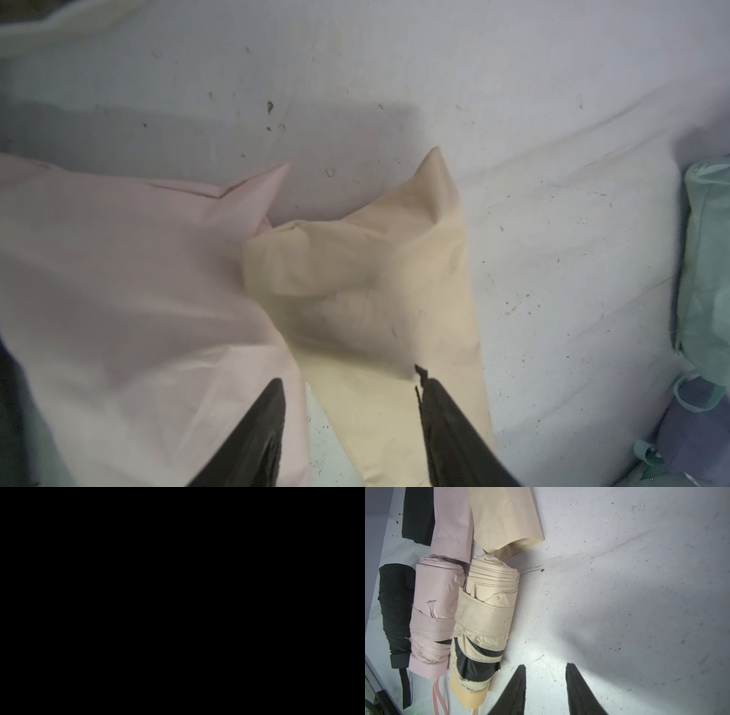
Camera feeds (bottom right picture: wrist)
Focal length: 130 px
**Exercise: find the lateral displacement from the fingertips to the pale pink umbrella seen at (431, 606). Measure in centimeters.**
14.4 cm left.

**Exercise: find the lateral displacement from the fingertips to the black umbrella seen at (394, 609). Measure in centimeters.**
24.9 cm left.

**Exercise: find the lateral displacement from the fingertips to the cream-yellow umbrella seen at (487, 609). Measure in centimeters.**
5.6 cm left.

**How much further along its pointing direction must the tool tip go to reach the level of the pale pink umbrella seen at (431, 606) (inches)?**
About 3.0 in.

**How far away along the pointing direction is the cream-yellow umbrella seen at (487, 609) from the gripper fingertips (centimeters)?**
About 4.2 cm.

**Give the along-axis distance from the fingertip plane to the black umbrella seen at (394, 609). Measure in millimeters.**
About 115 mm.

